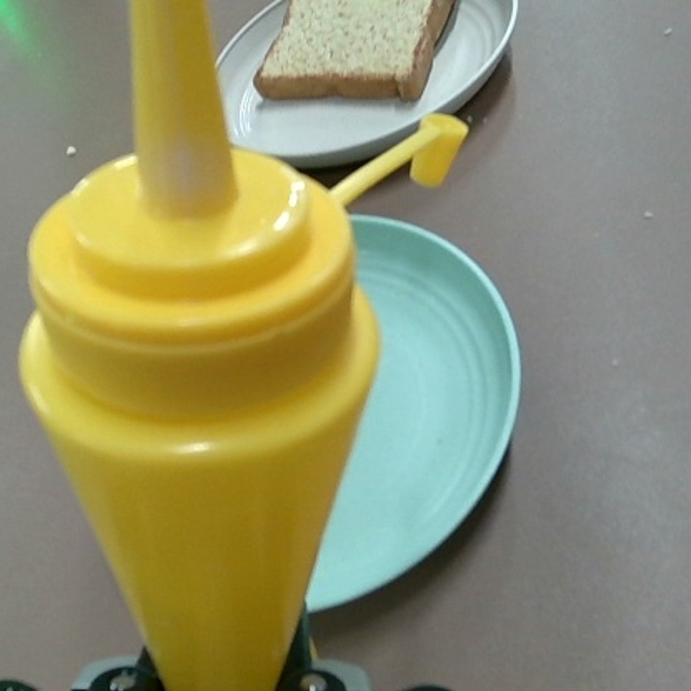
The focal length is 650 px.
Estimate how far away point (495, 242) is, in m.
0.32
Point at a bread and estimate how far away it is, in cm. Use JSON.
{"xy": [337, 49], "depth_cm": 39.9}
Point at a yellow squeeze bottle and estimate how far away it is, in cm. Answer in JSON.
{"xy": [200, 342], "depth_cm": 5.5}
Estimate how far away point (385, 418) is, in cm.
28.1
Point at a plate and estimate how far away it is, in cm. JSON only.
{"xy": [440, 408], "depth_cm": 27.3}
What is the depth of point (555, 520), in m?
0.24
